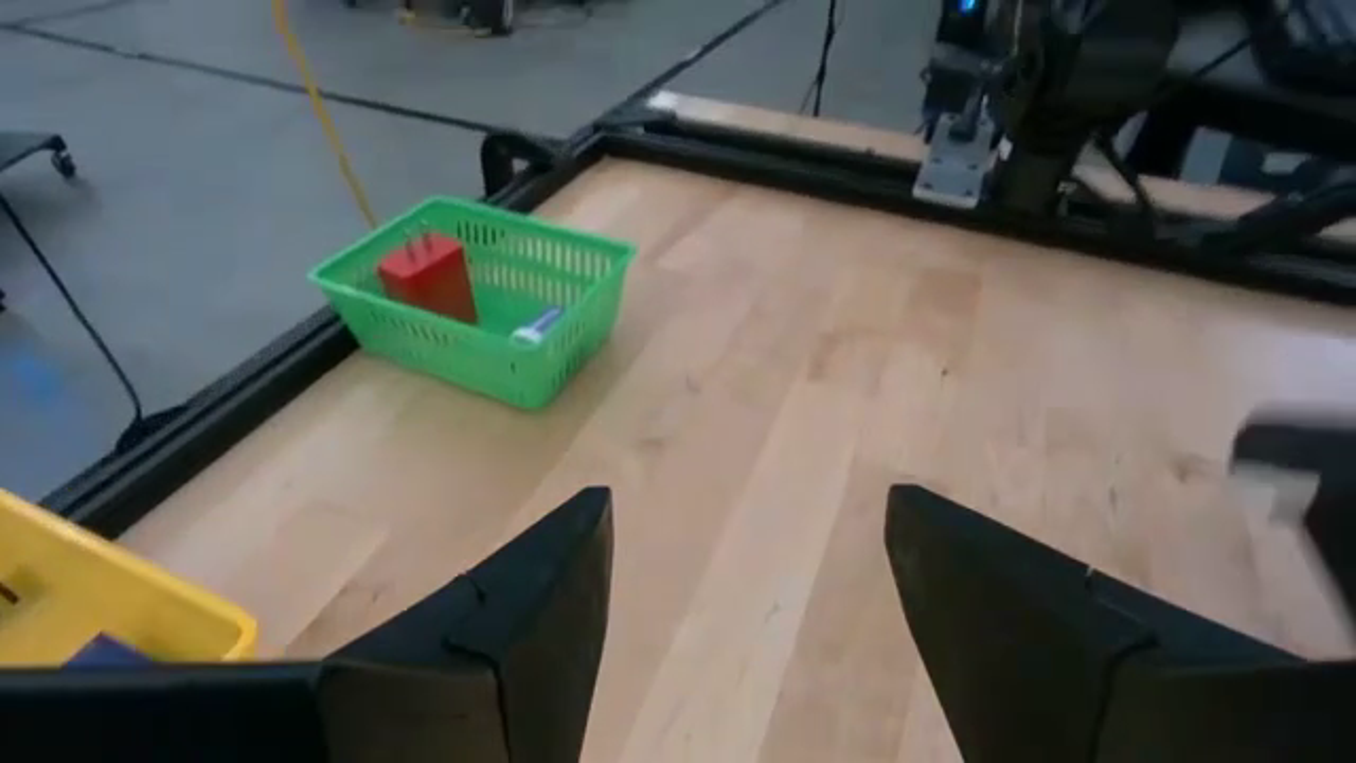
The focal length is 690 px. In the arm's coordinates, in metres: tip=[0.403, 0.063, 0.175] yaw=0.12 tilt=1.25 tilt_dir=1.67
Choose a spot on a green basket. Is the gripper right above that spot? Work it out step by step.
Green basket: at (543, 265)
Spot straight below the gripper: below the picture
Gap right in the picture ≈ -0.095 m
Gap up in the picture ≈ 0.319 m
Picture right, in the arm's axes = (cos(yaw), sin(yaw)) = (cos(0.12), sin(0.12)) = (0.993, 0.120)
Picture up, in the arm's axes = (-sin(yaw), cos(yaw)) = (-0.120, 0.993)
Move = gap right * picture right + gap up * picture up = -0.095 * (0.993, 0.120) + 0.319 * (-0.120, 0.993) = (-0.133, 0.305) m
Goal = tip + move = (0.403, 0.063) + (-0.133, 0.305) = (0.270, 0.368) m
Length of the move = sqrt((-0.133)^2 + 0.305^2) = 0.333 m
Lined up (within 0.02 m)? 0.333 >= 0.02, so no
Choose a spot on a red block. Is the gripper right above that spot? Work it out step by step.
Red block: at (426, 278)
Spot straight below the gripper: below the picture
Gap right in the picture ≈ -0.153 m
Gap up in the picture ≈ 0.271 m
Picture right, in the arm's axes = (cos(yaw), sin(yaw)) = (cos(0.12), sin(0.12)) = (0.993, 0.120)
Picture up, in the arm's axes = (-sin(yaw), cos(yaw)) = (-0.120, 0.993)
Move = gap right * picture right + gap up * picture up = -0.153 * (0.993, 0.120) + 0.271 * (-0.120, 0.993) = (-0.184, 0.251) m
Goal = tip + move = (0.403, 0.063) + (-0.184, 0.251) = (0.219, 0.314) m
Length of the move = sqrt((-0.184)^2 + 0.251^2) = 0.311 m
Lined up (within 0.02 m)? 0.311 >= 0.02, so no
